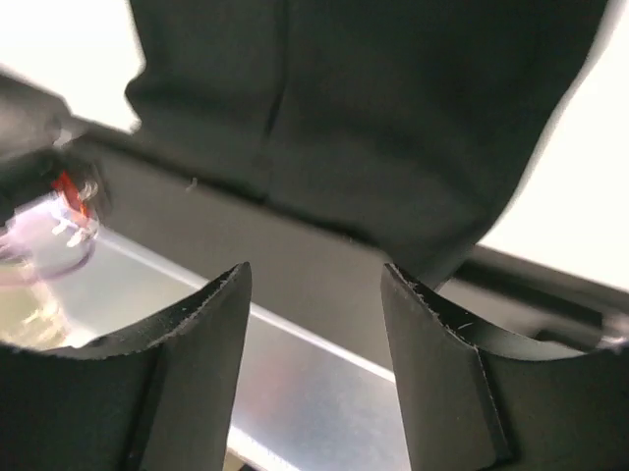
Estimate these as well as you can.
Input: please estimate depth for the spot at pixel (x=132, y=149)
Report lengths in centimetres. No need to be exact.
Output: 34 centimetres
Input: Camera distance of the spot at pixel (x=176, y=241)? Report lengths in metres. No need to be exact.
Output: 0.38 metres
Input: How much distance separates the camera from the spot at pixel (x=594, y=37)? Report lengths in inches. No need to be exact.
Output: 6 inches
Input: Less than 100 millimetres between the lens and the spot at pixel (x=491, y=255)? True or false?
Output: false
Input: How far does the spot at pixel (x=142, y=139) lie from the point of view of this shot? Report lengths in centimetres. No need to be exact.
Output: 32 centimetres
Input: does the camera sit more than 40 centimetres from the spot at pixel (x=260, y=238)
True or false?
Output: false
